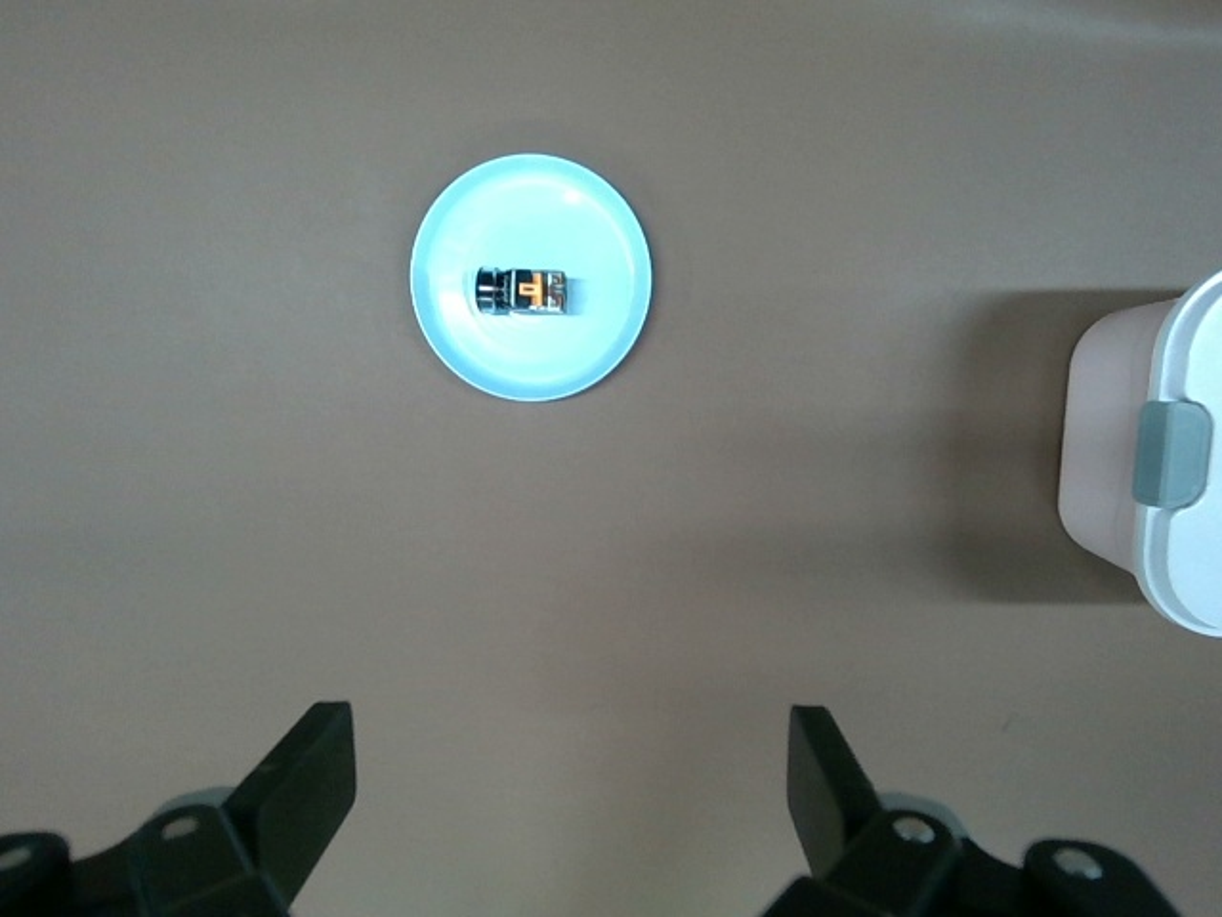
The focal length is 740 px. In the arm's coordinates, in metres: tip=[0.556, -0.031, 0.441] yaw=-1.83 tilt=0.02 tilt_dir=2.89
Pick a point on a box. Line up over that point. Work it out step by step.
Box: at (1165, 461)
Spot straight below the gripper: (605, 484)
Gap right in the image ≈ 0.345 m
Gap up in the image ≈ 0.027 m
Image right, in the arm's axes = (cos(yaw), sin(yaw)) = (cos(-1.83), sin(-1.83)) = (-0.256, -0.967)
Image up, in the arm's axes = (-sin(yaw), cos(yaw)) = (0.967, -0.256)
Move = gap right × image right + gap up × image up = 0.345 × (-0.256, -0.967) + 0.027 × (0.967, -0.256) = (-0.062, -0.341) m
Target = tip + move = (0.556, -0.031) + (-0.062, -0.341) = (0.494, -0.372) m
Distance to move = √((-0.062)² + (-0.341)²) = 0.347 m
Lined up before the move (within 0.02 m)? 0.347 ≥ 0.02, so no
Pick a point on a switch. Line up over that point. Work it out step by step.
Switch: at (526, 291)
Spot straight below the gripper: (605, 484)
Gap right in the image ≈ -0.055 m
Gap up in the image ≈ 0.151 m
Image right, in the arm's axes = (cos(yaw), sin(yaw)) = (cos(-1.83), sin(-1.83)) = (-0.256, -0.967)
Image up, in the arm's axes = (-sin(yaw), cos(yaw)) = (0.967, -0.256)
Move = gap right × image right + gap up × image up = -0.055 × (-0.256, -0.967) + 0.151 × (0.967, -0.256) = (0.160, 0.015) m
Target = tip + move = (0.556, -0.031) + (0.160, 0.015) = (0.716, -0.016) m
Distance to move = √(0.160² + 0.015²) = 0.161 m
Lined up before the move (within 0.02 m)? 0.161 ≥ 0.02, so no
